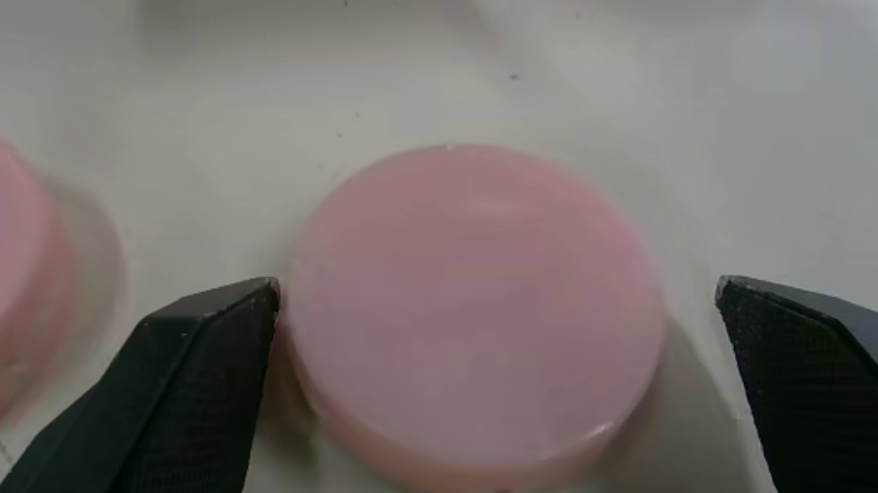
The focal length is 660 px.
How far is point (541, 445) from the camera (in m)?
0.083
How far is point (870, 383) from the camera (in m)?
0.068
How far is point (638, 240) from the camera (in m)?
0.099
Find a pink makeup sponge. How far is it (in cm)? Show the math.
Location: (472, 319)
Edge pixels: (309, 219), (625, 417)
Apparent span = √((625 - 309)² + (417 - 219)²) = 373 px
Physical span ≈ 5.3 cm
Distance from the camera = focal length · physical span / apparent span = 660 · 5.3 / 373 = 9.4 cm
